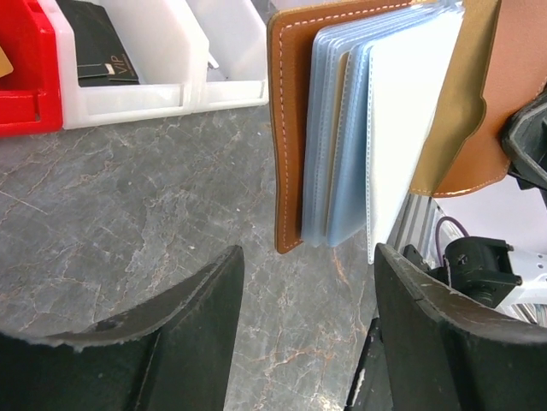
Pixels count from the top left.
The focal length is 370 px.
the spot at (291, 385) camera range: 33.9cm
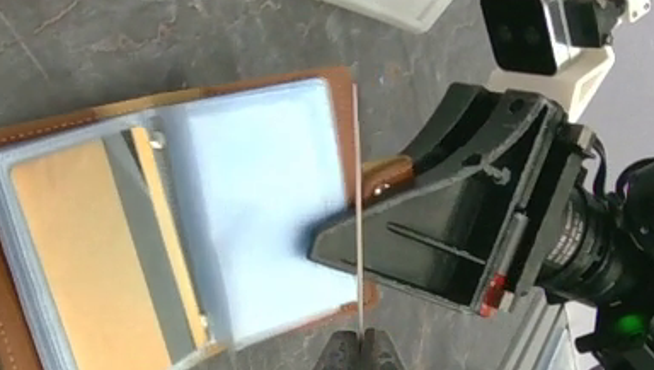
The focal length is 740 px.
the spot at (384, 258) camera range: 30.3cm
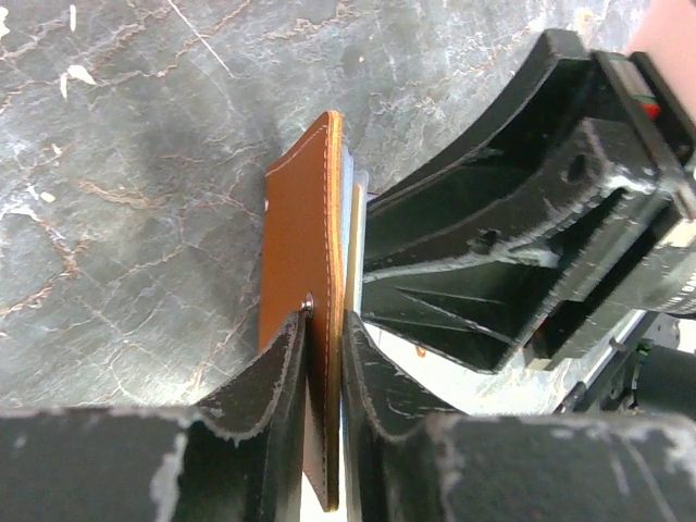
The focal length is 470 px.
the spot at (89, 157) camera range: 15.6cm
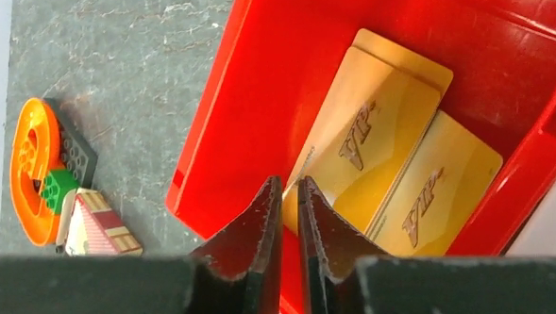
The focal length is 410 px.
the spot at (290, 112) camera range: 19.8cm
